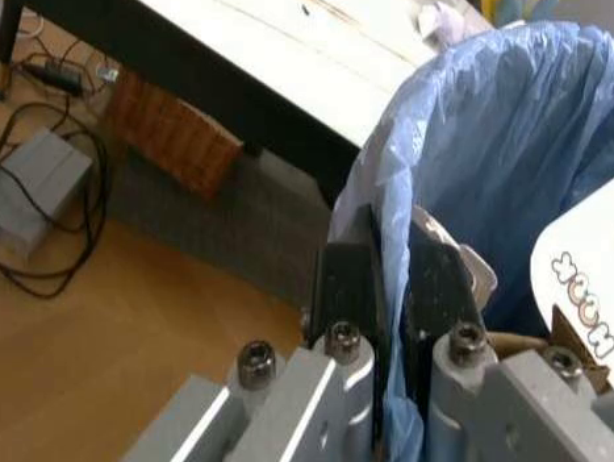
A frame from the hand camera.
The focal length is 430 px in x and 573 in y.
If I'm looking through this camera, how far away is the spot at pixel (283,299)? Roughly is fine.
In this image, the depth of the spot at pixel (283,299) is roughly 125 cm.
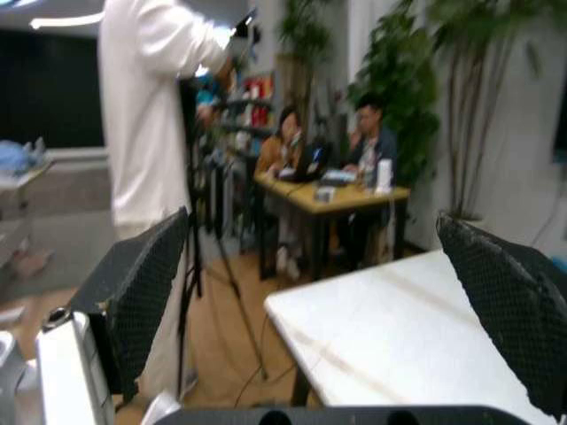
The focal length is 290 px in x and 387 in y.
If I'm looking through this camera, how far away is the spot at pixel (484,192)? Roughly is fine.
In this image, the depth of the spot at pixel (484,192) is roughly 241 cm.
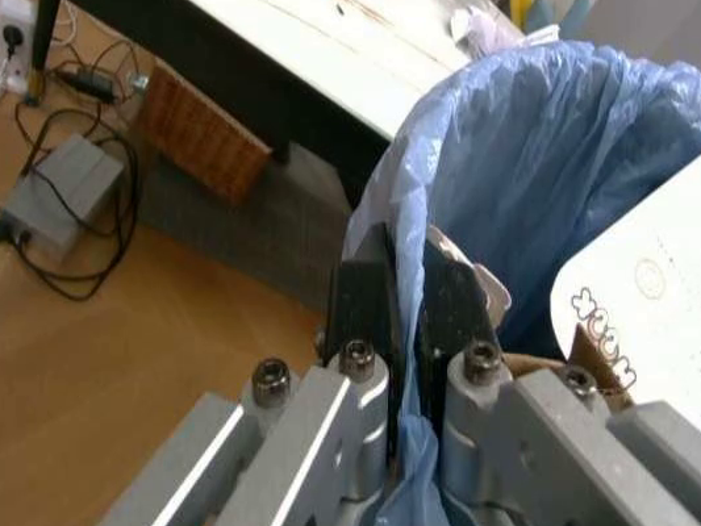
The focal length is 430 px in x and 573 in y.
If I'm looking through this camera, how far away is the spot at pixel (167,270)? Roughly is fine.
In this image, the depth of the spot at pixel (167,270) is roughly 105 cm.
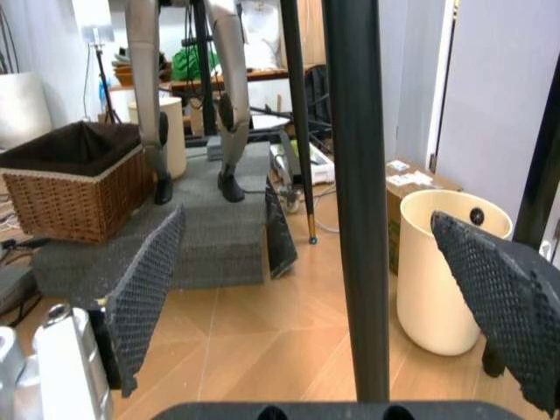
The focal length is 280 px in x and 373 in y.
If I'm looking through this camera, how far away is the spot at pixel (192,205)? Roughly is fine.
In this image, the depth of the spot at pixel (192,205) is roughly 110 cm.
